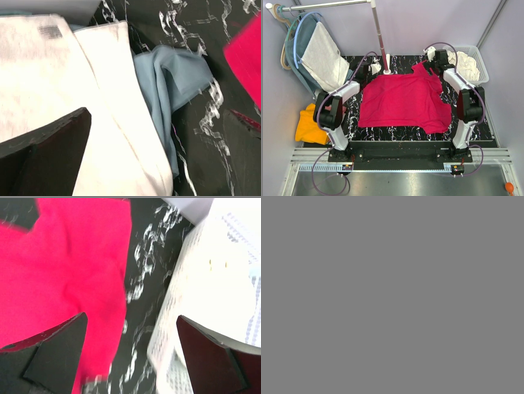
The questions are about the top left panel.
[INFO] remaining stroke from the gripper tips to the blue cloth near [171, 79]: 4.6 inches
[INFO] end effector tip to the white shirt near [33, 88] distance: 9.7 inches
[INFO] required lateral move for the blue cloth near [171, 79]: right
